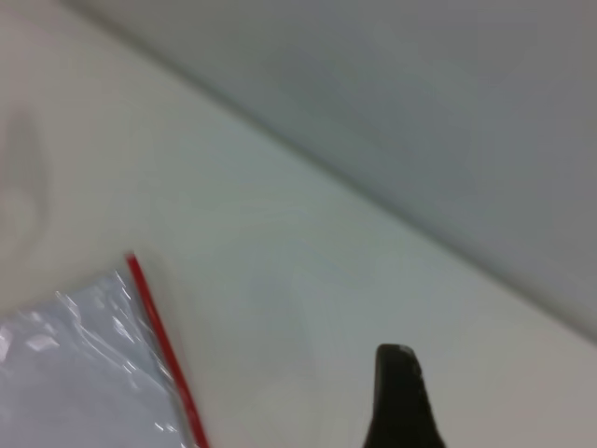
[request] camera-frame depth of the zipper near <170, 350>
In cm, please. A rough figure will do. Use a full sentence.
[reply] The zipper near <170, 350> appears at a camera distance of 53 cm.
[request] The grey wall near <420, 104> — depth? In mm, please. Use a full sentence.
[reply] The z-distance from the camera to the grey wall near <420, 104> is 483 mm.
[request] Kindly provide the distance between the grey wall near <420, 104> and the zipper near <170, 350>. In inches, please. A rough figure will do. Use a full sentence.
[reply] The real-world distance between the grey wall near <420, 104> and the zipper near <170, 350> is approximately 12 in.
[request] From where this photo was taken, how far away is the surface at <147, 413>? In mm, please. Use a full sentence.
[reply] From the viewpoint of this photo, the surface at <147, 413> is 503 mm away.
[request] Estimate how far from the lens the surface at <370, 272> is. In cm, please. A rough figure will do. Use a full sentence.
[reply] Seen from the camera, the surface at <370, 272> lies at a depth of 58 cm.
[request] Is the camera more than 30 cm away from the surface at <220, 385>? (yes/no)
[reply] Yes.
